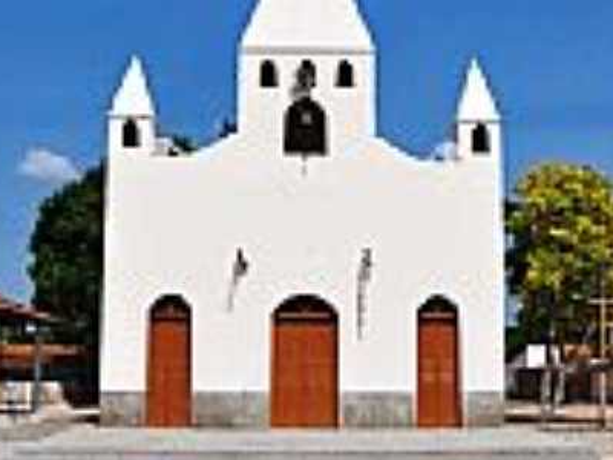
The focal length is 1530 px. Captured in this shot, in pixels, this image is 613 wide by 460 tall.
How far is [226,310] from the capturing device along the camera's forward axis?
113 feet

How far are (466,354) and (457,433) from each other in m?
2.85

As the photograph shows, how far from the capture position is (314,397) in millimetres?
34660

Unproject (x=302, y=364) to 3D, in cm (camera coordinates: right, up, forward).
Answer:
(-9, -304, 3466)

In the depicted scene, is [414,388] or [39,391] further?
[39,391]

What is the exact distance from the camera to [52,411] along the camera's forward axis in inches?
1729

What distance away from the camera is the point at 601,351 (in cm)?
4272

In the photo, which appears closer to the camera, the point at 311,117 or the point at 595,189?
the point at 311,117

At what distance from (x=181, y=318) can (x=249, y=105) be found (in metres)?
5.18

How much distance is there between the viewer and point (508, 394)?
73.2 metres

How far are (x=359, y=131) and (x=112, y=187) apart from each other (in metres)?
5.83

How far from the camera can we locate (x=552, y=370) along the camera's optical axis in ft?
168

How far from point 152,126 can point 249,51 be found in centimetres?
286

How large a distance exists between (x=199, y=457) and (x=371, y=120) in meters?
12.7

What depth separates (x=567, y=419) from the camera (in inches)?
1670

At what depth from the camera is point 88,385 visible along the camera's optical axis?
60.9m

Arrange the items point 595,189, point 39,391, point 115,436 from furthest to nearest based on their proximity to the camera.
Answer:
point 595,189
point 39,391
point 115,436

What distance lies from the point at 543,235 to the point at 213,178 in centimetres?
2183

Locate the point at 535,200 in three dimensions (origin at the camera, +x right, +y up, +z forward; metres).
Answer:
(8.23, 1.07, 54.97)

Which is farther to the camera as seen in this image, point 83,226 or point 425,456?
point 83,226

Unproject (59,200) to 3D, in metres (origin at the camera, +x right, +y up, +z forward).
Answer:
(-10.66, 1.29, 65.70)

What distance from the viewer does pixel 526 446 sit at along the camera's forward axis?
26700 mm

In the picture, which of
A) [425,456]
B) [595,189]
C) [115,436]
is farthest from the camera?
[595,189]
